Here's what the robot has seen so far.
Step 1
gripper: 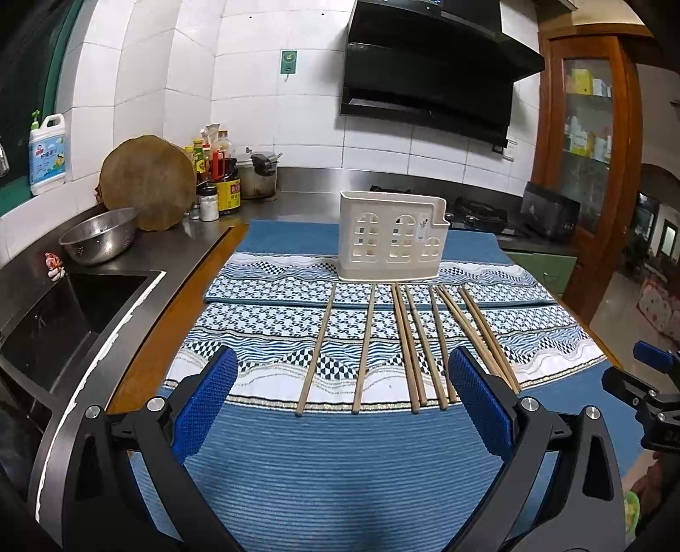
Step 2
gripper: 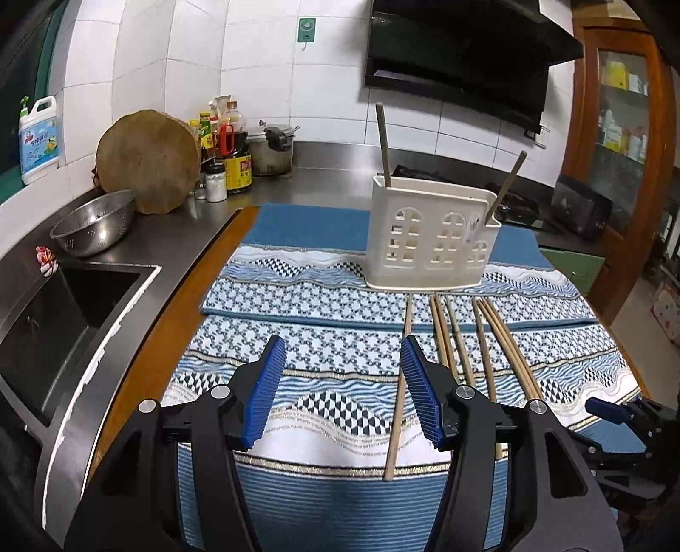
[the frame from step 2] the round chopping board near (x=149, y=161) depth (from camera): 50 cm
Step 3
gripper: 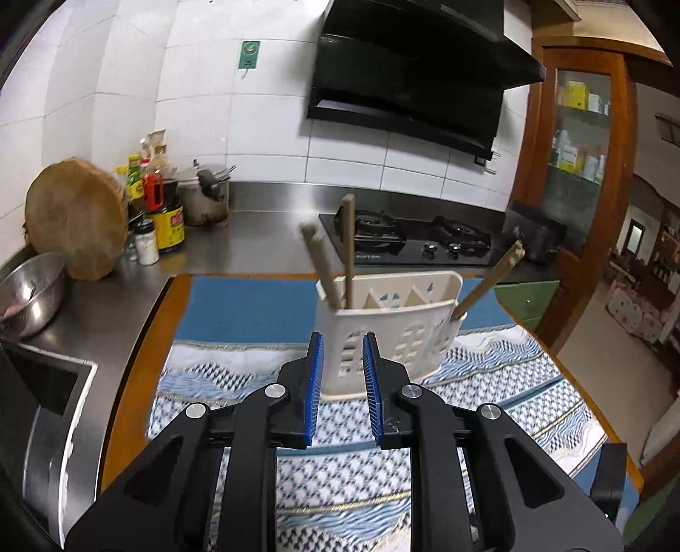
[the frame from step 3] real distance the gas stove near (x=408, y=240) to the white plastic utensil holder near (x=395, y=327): 71 cm
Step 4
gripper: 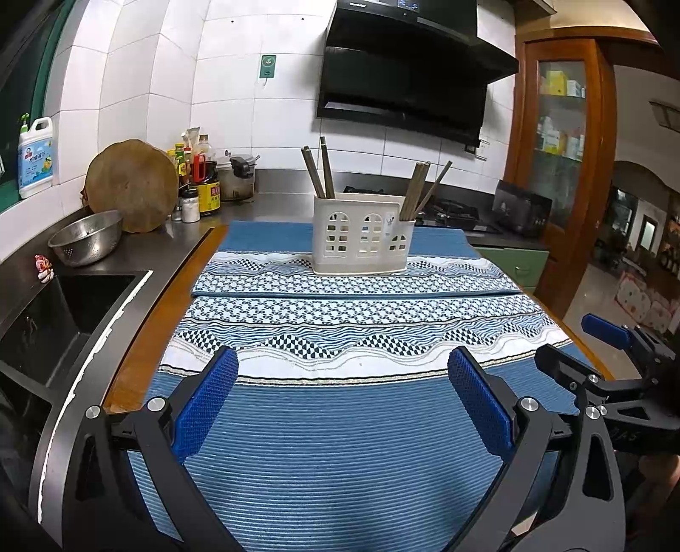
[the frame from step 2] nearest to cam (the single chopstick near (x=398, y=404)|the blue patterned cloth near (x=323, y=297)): the single chopstick
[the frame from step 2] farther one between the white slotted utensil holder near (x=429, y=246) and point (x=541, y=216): point (x=541, y=216)
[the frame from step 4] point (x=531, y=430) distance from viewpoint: 5 cm
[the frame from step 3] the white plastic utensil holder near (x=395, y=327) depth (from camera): 26 cm
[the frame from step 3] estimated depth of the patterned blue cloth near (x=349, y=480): 21 cm
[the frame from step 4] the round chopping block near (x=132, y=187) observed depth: 58 cm
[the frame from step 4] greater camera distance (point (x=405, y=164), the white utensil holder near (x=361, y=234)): point (x=405, y=164)
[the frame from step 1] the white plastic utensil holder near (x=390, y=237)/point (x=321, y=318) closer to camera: point (x=321, y=318)
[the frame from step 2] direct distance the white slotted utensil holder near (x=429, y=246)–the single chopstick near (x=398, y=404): 20 cm
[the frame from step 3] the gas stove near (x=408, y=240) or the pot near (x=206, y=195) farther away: the gas stove
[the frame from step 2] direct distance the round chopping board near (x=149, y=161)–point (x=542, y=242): 125 cm
